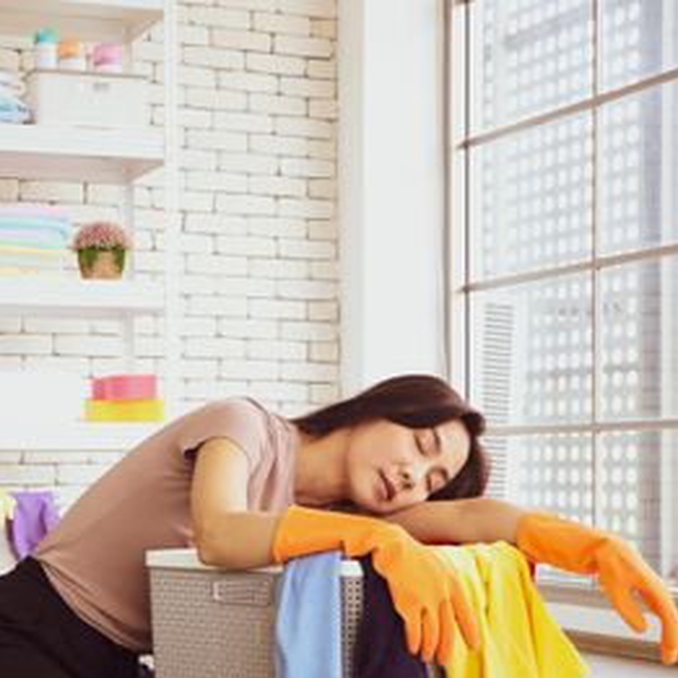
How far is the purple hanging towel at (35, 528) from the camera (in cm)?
428.5
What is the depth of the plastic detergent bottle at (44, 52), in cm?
431.2
